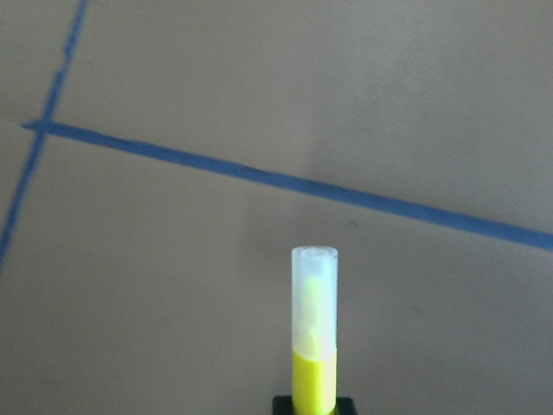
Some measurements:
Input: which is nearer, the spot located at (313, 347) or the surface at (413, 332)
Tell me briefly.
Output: The spot located at (313, 347) is nearer the lens.
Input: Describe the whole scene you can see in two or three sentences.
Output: A slim object with a pale, translucent upper part and a bright yellow lower part stands at the bottom of the view, with something dark at its base. Behind it is a blurry, plain greyish-brown surface. Two blue lines cross near the left side of that surface.
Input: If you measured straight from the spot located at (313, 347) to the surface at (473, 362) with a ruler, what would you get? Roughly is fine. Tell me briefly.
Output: Best guess: 162mm.
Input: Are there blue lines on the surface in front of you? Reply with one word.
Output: Yes
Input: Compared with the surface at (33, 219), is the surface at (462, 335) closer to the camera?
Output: Yes.
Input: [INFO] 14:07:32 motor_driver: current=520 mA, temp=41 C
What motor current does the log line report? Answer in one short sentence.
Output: The log line reports a motor current of 520 mA.
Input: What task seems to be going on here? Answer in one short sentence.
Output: You seem to be holding or moving a slim upright object over a marked surface, though the exact task isn't clear.
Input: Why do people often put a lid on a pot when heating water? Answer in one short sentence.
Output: A lid keeps heat and steam in, so the water boils sooner.
